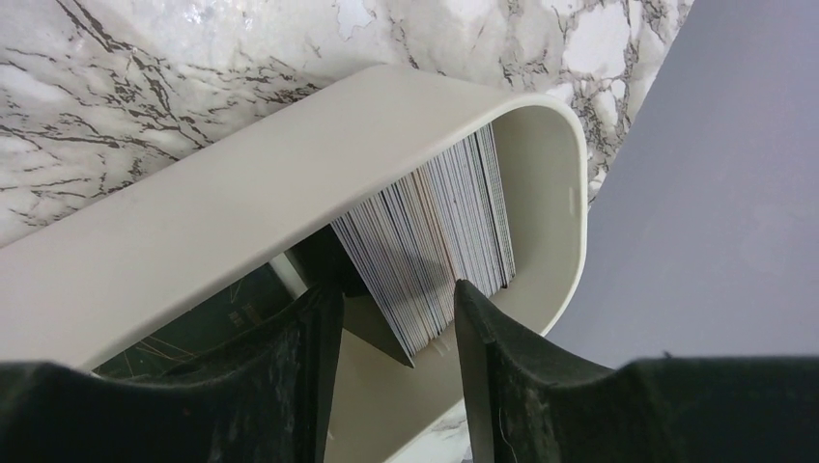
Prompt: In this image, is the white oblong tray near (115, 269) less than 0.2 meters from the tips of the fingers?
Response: yep

